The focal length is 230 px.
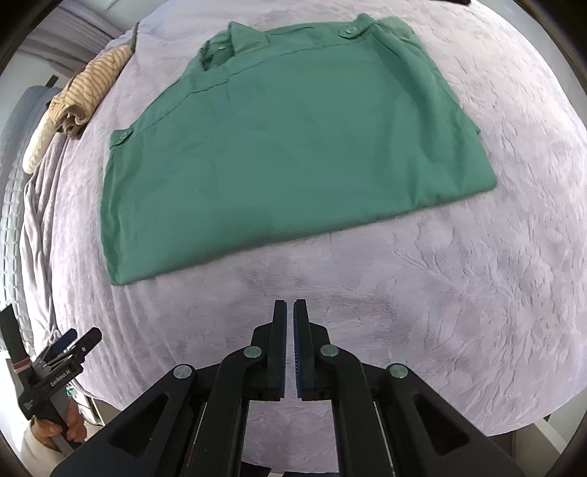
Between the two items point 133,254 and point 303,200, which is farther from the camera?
point 133,254

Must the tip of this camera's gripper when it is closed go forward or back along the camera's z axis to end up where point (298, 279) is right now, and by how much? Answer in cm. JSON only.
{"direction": "forward", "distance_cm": 6.9}

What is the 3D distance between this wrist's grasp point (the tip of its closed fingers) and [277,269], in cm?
7.9

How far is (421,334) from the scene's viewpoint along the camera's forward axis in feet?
0.526

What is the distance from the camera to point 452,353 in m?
0.149

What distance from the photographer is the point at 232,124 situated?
23.2 cm

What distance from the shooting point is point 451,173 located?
16.2cm

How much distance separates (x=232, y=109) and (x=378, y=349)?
303 millimetres

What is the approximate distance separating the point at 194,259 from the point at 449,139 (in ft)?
0.969

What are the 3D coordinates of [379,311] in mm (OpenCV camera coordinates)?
(76, 52, 175)

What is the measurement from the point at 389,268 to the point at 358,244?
34 millimetres

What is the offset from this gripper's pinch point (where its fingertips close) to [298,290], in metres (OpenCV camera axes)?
(0.007, 0.000, 0.068)

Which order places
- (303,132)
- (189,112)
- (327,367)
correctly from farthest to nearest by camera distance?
(189,112) > (303,132) > (327,367)

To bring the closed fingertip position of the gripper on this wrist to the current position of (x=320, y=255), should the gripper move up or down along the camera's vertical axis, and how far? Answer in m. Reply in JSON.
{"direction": "up", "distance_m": 0.031}

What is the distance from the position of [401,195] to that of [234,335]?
0.676 ft

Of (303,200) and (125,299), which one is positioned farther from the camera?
(125,299)

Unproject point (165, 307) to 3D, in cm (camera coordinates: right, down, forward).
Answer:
(-15.4, 7.2, 24.6)

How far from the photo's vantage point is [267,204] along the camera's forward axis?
21.4cm

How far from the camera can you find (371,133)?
18.5cm

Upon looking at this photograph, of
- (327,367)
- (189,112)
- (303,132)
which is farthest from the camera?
(189,112)

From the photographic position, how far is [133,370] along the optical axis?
10.57 inches

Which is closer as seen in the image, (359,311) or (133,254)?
(359,311)

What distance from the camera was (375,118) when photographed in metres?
0.183

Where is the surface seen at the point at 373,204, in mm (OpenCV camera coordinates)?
(74, -39, 185)

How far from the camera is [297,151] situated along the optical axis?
0.676 ft

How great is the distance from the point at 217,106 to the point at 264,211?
168 mm
